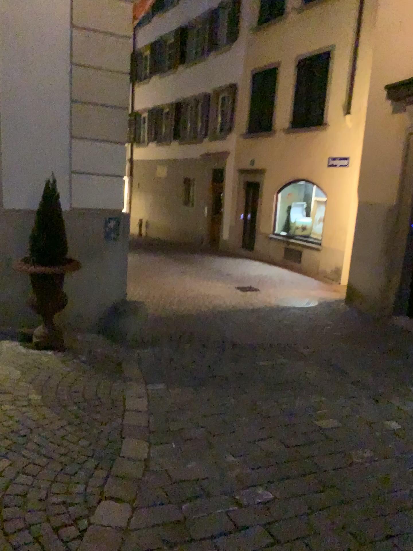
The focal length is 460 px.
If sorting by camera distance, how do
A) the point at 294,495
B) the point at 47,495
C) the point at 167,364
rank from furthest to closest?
the point at 167,364, the point at 294,495, the point at 47,495

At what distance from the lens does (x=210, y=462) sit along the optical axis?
2488 millimetres

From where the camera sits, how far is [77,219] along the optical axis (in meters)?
4.37

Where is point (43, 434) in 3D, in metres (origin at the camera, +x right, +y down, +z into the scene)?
(-0.90, 0.91, 2.52)

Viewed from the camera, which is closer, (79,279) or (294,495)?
(294,495)

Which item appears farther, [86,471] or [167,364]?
[167,364]

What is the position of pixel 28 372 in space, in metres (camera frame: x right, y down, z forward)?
(-1.28, 0.74, 3.29)

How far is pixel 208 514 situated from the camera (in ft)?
6.83

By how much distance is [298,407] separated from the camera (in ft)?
10.8

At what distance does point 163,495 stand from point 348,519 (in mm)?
867

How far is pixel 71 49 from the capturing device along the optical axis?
405 centimetres

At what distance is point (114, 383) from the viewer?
3.40 meters

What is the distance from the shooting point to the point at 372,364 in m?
4.33

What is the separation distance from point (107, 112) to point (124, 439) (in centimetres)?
300

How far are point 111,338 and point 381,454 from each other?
8.78 feet

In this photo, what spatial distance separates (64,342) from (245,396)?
1701mm

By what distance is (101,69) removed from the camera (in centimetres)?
418

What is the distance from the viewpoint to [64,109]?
163 inches

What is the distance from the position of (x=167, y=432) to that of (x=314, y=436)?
91 centimetres

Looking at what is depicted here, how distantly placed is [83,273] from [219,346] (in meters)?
1.54

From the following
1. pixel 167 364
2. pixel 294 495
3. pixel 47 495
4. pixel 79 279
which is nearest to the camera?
pixel 47 495

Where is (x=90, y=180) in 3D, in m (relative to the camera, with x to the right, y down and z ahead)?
(-1.10, -0.85, 4.36)
